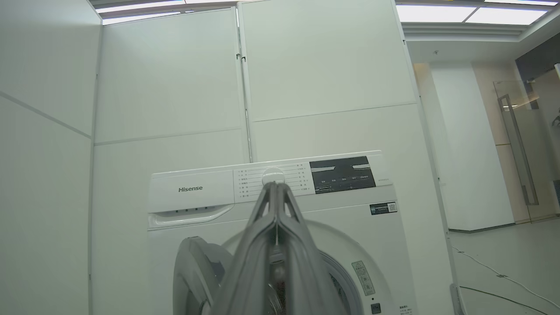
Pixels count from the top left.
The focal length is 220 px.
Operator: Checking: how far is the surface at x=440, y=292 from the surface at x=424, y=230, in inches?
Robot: 12.2
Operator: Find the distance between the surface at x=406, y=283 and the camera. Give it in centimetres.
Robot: 43.5
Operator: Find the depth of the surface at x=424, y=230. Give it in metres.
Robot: 0.965
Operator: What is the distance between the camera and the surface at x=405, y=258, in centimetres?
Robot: 44.7
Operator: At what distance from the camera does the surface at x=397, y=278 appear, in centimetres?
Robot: 43.5
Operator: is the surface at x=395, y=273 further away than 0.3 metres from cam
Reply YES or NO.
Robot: YES
